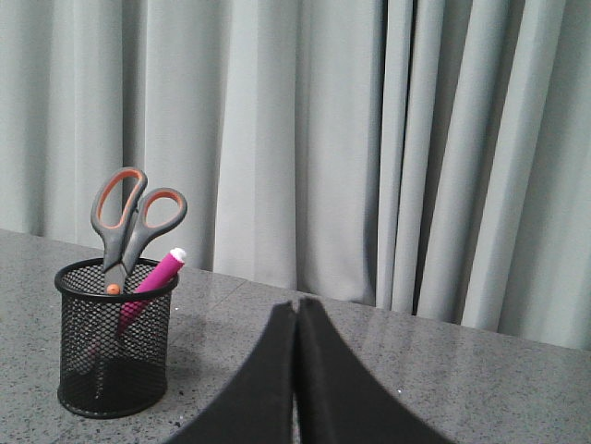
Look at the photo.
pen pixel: [155, 278]
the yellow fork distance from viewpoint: no yellow fork in this image
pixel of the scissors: [130, 217]
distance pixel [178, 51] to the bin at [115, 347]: 444 millimetres
